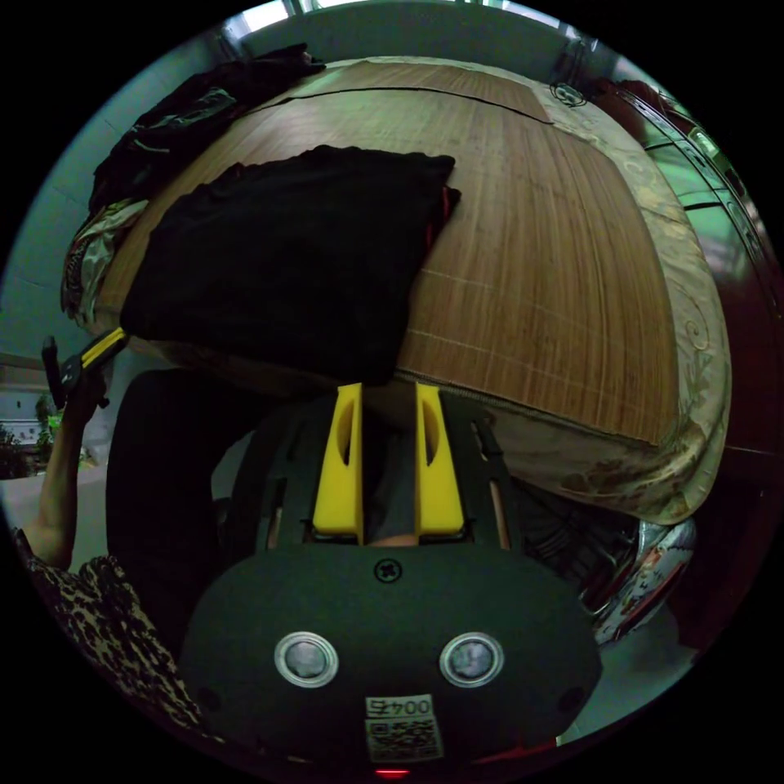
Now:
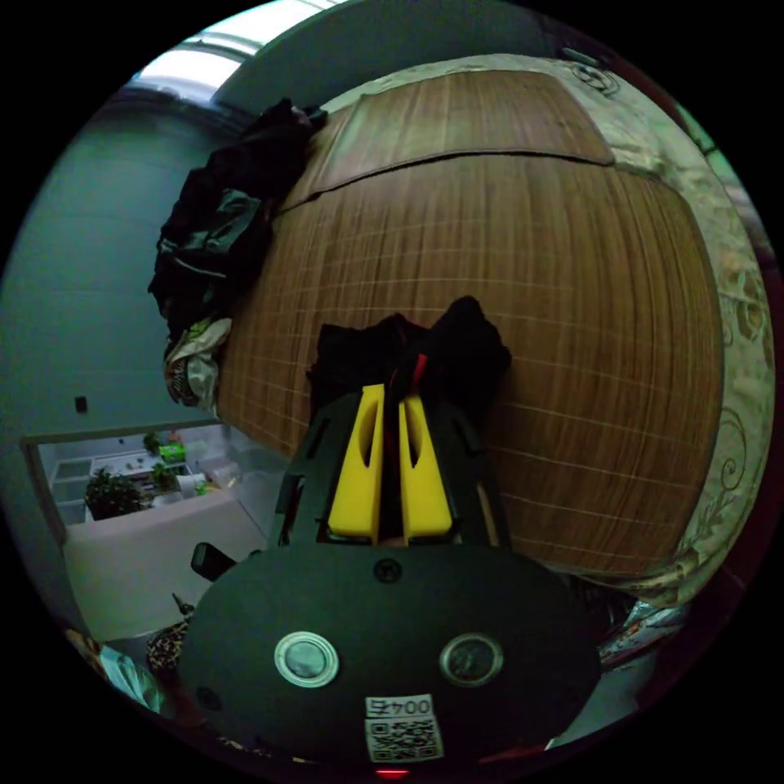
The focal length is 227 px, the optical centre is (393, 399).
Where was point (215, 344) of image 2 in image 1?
[122, 224]
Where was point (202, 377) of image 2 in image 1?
[95, 260]
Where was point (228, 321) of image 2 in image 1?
[145, 202]
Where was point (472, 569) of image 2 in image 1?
on the gripper
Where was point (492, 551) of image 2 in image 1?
on the gripper
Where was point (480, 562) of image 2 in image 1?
on the gripper
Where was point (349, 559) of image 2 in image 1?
on the gripper
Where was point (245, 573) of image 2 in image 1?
on the gripper
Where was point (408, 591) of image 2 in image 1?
on the gripper
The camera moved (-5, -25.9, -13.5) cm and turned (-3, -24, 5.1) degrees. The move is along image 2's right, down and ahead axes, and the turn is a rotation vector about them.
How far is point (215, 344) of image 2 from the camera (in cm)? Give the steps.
Match in image 1: (122, 224)
Lens distortion: too large to triangulate
Depth by eye ~ 61.8 cm
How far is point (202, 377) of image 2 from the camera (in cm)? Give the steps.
Match in image 1: (95, 260)
Lens distortion: too large to triangulate
Depth by eye ~ 62.7 cm
